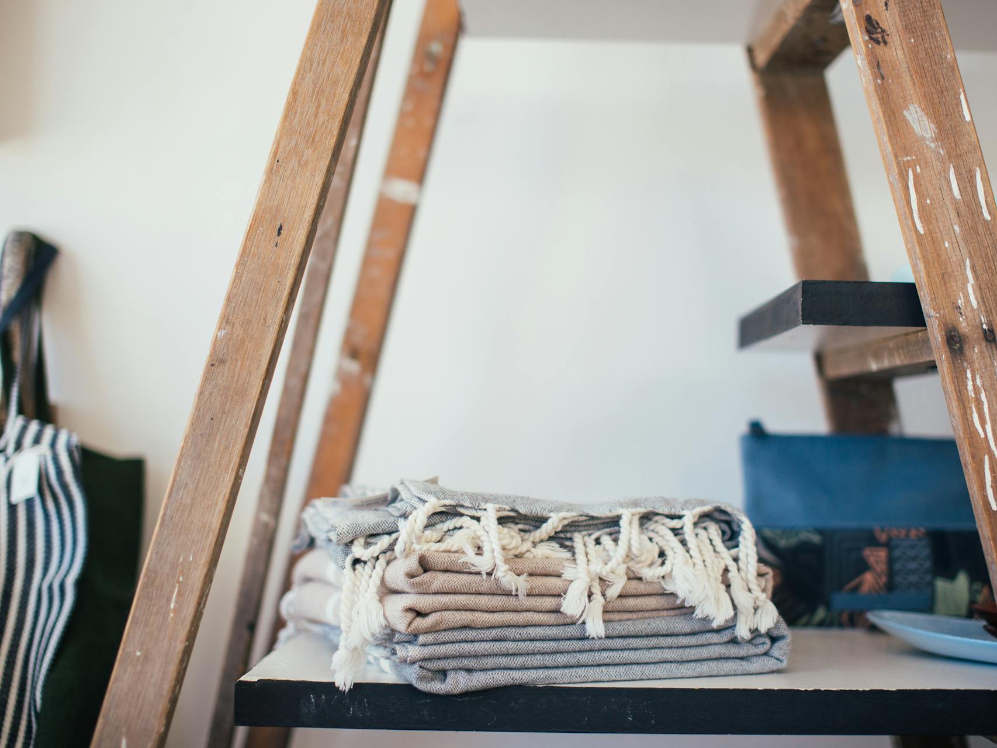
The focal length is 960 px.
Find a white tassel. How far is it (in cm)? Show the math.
Position in the image: (498, 556)
Endpoints: (487, 505), (519, 596)
Apparent size = sqrt((519 - 487)^2 + (596 - 505)^2) = 96 px
Physical size ≈ 7.4 cm
Depth = focal length * physical size / apparent size = 960 * 7.4 / 96 = 74.0 cm
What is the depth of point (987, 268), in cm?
72.7
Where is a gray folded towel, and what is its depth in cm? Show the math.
Position in the image: (589, 575)
Endpoints: (307, 532), (771, 602)
Apparent size = sqrt((771 - 307)^2 + (602 - 532)^2) = 469 px
Physical size ≈ 37.0 cm
Depth = focal length * physical size / apparent size = 960 * 37.0 / 469 = 75.7 cm
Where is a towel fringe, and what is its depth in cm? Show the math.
Position in the image: (585, 567)
Endpoints: (342, 574), (757, 561)
Apparent size = sqrt((757 - 342)^2 + (574 - 561)^2) = 415 px
Physical size ≈ 32.5 cm
Depth = focal length * physical size / apparent size = 960 * 32.5 / 415 = 75.2 cm
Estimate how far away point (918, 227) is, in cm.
73.1
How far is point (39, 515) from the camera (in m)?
1.017
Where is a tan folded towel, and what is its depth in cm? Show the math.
Position in the image: (492, 619)
Endpoints: (387, 617), (690, 610)
Apparent size = sqrt((690 - 387)^2 + (617 - 610)^2) = 303 px
Physical size ≈ 22.3 cm
Depth = focal length * physical size / apparent size = 960 * 22.3 / 303 = 70.7 cm
